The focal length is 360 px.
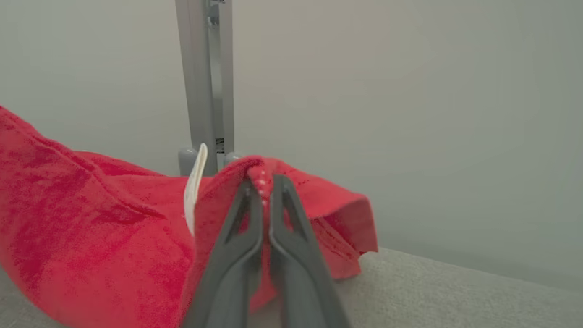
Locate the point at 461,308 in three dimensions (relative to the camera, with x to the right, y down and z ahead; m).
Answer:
(0.103, 0.088, 0.227)

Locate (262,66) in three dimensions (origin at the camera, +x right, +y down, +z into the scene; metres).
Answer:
(-0.038, -0.123, 0.449)

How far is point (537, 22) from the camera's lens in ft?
1.101

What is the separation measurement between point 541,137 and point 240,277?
41.8cm

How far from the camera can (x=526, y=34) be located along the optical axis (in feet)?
1.125

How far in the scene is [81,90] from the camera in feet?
1.789

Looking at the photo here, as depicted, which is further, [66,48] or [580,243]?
[66,48]

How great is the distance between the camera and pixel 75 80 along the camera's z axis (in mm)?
537

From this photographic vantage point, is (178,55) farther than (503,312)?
Yes

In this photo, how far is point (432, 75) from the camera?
390mm

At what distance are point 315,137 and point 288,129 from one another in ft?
0.122

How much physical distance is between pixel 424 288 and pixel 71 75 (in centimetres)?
57.1

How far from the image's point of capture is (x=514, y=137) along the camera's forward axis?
15.59 inches

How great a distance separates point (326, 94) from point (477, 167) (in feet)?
0.631

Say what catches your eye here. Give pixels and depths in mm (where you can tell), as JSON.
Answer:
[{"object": "metal frame post", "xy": [190, 11], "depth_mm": 428}, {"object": "garment", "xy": [87, 229]}]

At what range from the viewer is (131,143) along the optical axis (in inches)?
22.61

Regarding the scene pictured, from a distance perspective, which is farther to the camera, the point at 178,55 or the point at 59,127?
the point at 59,127

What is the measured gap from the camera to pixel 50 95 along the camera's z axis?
1.879ft
